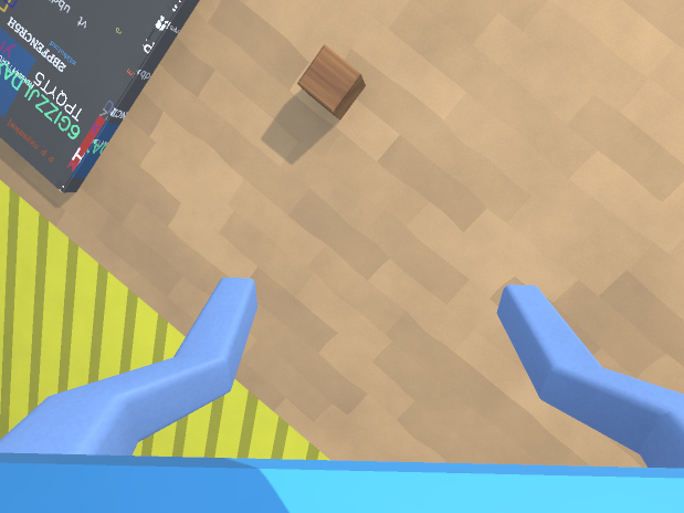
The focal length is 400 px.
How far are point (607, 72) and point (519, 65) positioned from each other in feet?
0.145

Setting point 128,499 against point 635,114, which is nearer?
point 128,499

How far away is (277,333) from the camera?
263 millimetres

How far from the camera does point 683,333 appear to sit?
222 millimetres

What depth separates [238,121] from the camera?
245 mm

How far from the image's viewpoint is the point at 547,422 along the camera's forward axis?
24.3 centimetres

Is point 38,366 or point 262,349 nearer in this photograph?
point 262,349

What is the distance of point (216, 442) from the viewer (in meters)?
0.285

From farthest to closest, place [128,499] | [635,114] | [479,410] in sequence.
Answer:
[479,410]
[635,114]
[128,499]

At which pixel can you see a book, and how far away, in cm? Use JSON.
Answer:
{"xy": [75, 69], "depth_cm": 24.4}

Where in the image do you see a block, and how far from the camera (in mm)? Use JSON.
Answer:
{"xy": [332, 82], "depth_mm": 206}

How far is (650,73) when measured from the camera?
0.205 m

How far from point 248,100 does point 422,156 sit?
0.362 ft

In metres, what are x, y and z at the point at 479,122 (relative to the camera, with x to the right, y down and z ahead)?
(0.077, -0.075, 0.222)

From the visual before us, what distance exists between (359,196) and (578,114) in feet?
0.414

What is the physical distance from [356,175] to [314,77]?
5.9 cm

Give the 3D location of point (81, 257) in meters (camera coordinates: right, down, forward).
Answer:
(-0.181, 0.000, 0.278)

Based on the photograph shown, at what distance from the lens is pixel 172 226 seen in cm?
26.3

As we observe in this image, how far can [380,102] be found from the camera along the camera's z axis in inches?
9.02
